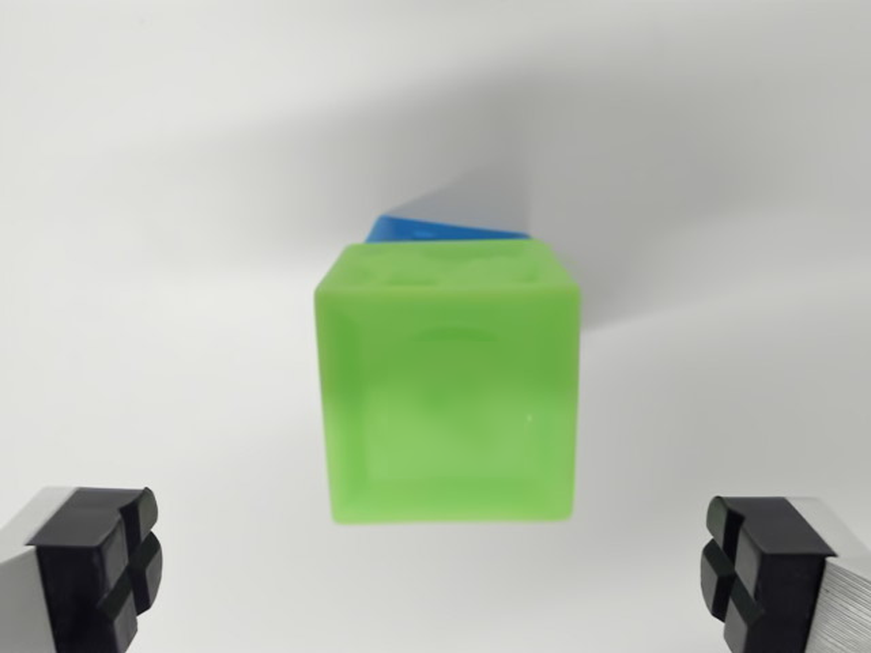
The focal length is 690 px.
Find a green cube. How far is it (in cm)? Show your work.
Location: (449, 336)
Edge pixels: (321, 382), (577, 378)
Apparent size = √((577 − 321)² + (382 − 378)²) = 256 px
Physical size ≈ 5.4 cm
Distance from the camera = focal length × physical size / apparent size = 690 × 5.4 / 256 = 14.6 cm
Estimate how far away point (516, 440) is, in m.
0.150
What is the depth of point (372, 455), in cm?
15.1
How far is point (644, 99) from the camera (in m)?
0.225
